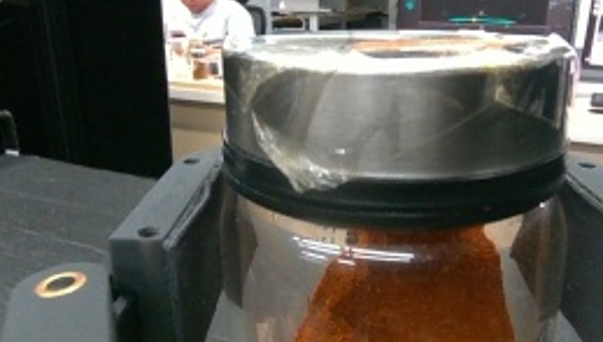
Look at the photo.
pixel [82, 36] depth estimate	1.36 meters.
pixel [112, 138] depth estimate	1.43 meters.
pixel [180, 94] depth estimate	1.59 meters.
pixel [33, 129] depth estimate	1.40 meters.
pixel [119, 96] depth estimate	1.39 meters.
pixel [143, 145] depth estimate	1.42 meters.
